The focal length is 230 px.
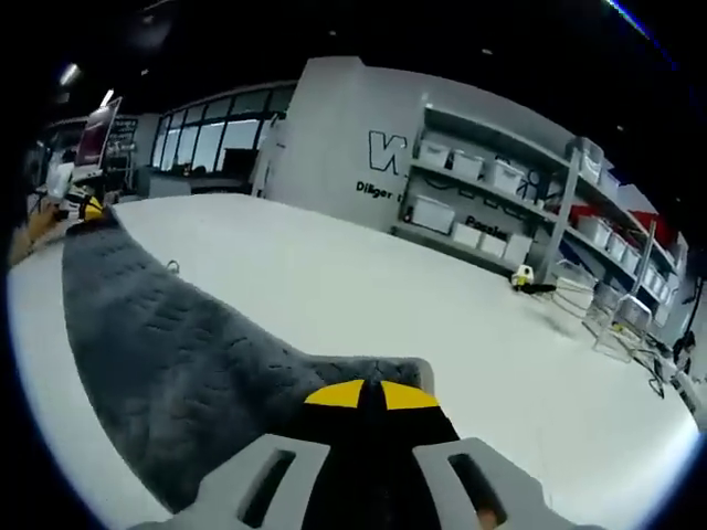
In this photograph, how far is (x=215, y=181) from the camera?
1.954 meters

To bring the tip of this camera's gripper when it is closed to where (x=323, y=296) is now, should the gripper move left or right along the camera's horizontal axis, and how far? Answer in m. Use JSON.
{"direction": "left", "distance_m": 0.071}

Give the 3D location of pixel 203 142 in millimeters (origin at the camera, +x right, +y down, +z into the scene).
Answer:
(-3417, -2783, 3419)

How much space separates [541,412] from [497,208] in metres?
2.533

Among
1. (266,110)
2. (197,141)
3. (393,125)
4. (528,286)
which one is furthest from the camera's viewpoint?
(197,141)

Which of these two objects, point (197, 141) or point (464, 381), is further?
point (197, 141)

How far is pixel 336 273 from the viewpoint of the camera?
1.321 feet

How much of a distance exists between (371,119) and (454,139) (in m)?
0.965

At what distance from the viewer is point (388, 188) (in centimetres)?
246.3

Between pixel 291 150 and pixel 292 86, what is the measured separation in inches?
63.15

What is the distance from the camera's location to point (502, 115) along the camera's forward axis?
1864 mm

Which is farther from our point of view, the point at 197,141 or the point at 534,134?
the point at 197,141

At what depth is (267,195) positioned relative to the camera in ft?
8.916

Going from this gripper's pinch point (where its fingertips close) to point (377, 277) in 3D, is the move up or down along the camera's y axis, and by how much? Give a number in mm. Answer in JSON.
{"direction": "up", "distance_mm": 51}

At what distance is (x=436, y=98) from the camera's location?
2.015 meters

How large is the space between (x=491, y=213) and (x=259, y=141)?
144.50 inches

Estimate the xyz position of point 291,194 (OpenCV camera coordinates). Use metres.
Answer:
(-0.942, -1.006, 2.695)

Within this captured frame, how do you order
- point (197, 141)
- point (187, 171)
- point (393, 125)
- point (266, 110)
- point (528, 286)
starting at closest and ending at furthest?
point (528, 286) → point (187, 171) → point (393, 125) → point (266, 110) → point (197, 141)

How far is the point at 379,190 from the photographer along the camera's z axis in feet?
8.192

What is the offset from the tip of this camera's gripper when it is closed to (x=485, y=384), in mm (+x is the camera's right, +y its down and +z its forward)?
(122, 67, 89)

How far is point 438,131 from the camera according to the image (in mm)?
2128

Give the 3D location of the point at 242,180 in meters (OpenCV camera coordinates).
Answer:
(-1.442, -1.103, 2.281)

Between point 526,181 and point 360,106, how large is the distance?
6.883 ft

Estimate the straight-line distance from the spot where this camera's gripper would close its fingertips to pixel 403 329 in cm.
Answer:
16.7

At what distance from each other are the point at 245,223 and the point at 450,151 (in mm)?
1990

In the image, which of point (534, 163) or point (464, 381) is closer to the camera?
point (464, 381)

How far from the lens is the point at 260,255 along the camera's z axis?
15.15 inches
